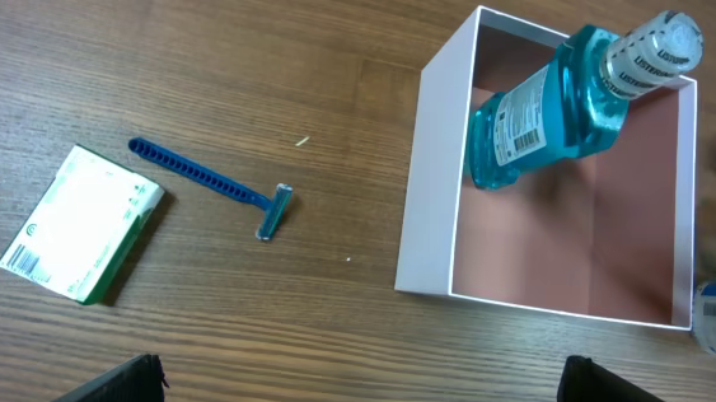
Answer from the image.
(1) Suppose two grippers wait at opposite side edges of the image. Which one, right or left, has the longer reach to the box at (73, 242)?
Solution: right
(2) Could a small leftward step, from the camera's view, help line the gripper up with the teal bottle at (544, 122)?
Solution: no
